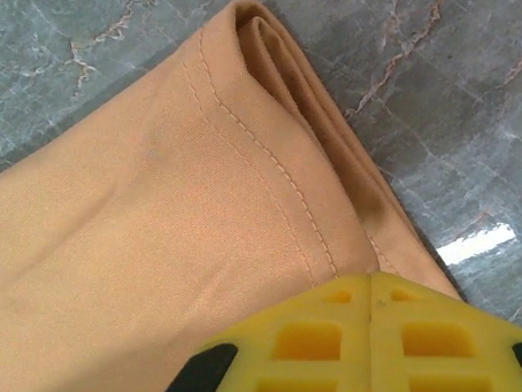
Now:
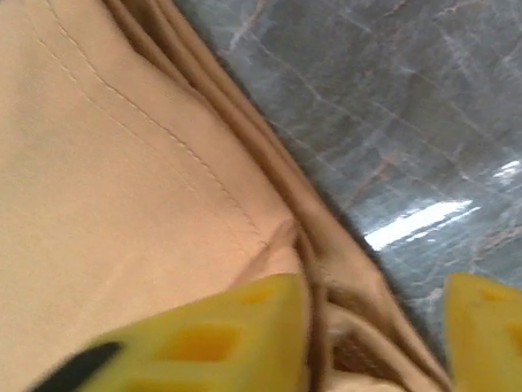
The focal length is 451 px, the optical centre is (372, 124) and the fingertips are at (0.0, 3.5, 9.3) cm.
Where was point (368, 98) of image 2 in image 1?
[474, 157]
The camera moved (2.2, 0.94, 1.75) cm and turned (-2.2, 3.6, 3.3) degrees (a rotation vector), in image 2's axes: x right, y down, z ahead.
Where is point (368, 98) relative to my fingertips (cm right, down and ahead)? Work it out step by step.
In image 1: (474, 157)
Lens distortion: small
Corrected for the turn = (474, 157) rotated by (2.2, -3.6, -3.3) degrees = (446, 134)
Disparity in x = 446 - 368 = 78 px
Pixels from centre = 446 - 372 = 74 px
Depth = (focal length * move right - pixels from centre * move ahead) / disparity = (451 * 2.2 - 74 * 1.75) / 78 = (992.2 - 129.5) / 78 = 862.7 / 78 = 11.1 cm
Right of the camera = (x - centre x) * depth / focal length = (368 - 372) * 11.1 / 451 = -0.1 cm
Down from the camera = (y - centre y) * depth / focal length = (98 - 124) * 11.1 / 451 = -0.6 cm
From the fingertips = (right, down, depth) - fingertips = (-0.1, -0.6, 11.1) - (0.0, 3.5, 9.3) = (-0.1, -4.1, 1.8) cm
Between the fingers? no
